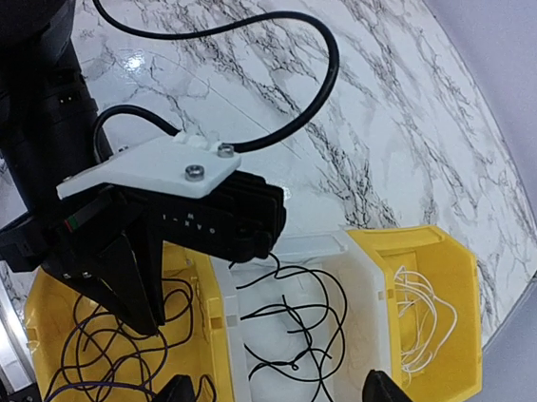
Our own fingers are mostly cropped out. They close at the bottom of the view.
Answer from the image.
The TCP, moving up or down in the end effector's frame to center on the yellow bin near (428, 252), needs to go 7.9 cm down.
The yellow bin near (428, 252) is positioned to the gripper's right.
